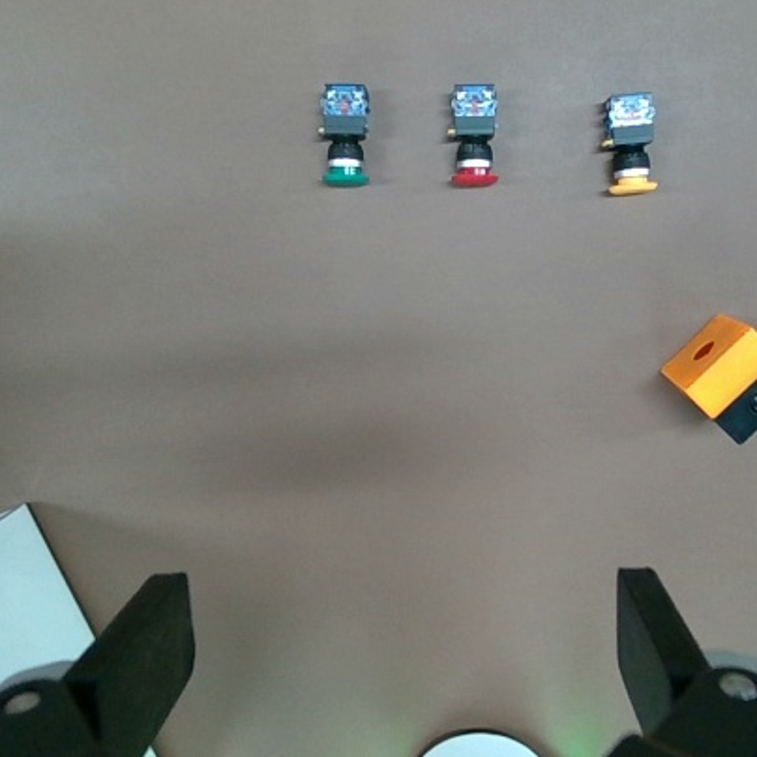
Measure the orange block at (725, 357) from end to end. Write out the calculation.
True span: about 7.1 cm
Edge pixels: (687, 395), (754, 330)
Apparent span = sqrt((754 - 687)^2 + (395 - 330)^2) = 93 px
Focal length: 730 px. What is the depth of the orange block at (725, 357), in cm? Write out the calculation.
Distance from the camera = focal length * true span / apparent span = 730 * 7.1 / 93 = 55.7 cm
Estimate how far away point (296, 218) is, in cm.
61.8
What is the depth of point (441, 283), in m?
0.626
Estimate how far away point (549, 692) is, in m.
0.688
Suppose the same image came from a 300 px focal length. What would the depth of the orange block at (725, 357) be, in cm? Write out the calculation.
Distance from the camera = focal length * true span / apparent span = 300 * 7.1 / 93 = 22.9 cm
